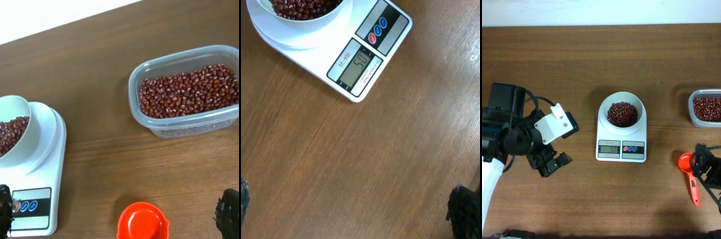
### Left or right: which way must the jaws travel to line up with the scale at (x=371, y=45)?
Right.

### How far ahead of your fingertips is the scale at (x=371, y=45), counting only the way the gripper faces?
25.4 cm.

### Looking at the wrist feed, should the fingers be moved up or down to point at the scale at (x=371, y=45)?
Up.

